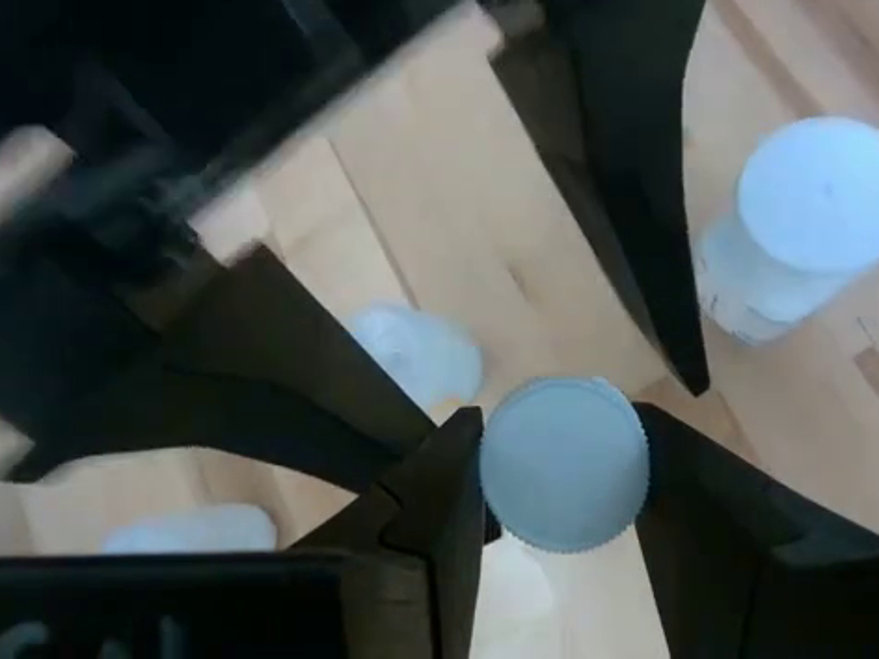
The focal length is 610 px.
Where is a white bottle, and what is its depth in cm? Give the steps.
Location: (818, 220)
Endpoints: (743, 171), (852, 280)
Apparent size = sqrt((852 - 743)^2 + (280 - 171)^2) = 154 px
True size ≈ 3.7 cm
Distance from the camera = focal length * true size / apparent size = 610 * 3.7 / 154 = 14.7 cm
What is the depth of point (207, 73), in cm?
7.1
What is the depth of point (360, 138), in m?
0.276
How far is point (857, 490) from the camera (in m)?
0.201
